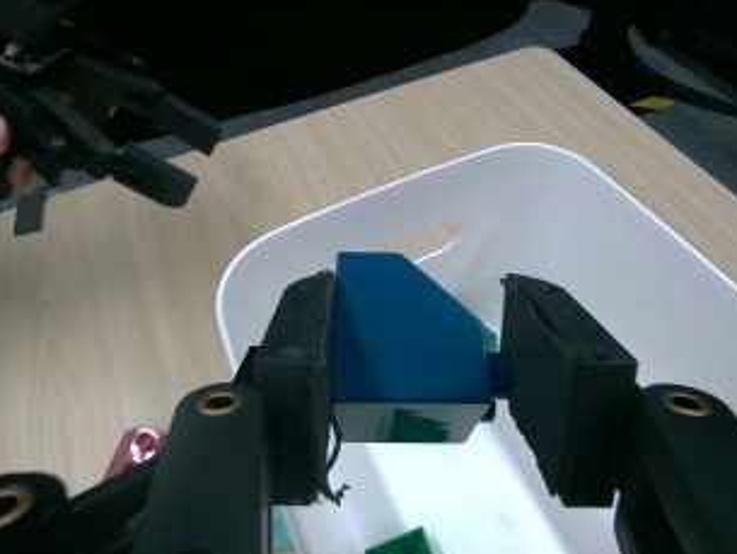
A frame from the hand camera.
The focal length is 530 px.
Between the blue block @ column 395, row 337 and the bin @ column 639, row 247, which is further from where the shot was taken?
bin
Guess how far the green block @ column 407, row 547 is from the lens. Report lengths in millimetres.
257
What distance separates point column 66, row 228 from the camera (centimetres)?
42.9
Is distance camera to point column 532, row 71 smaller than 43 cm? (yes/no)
No.
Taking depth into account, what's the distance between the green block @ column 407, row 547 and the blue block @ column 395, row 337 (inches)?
7.9
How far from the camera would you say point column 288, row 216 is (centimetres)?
42.8
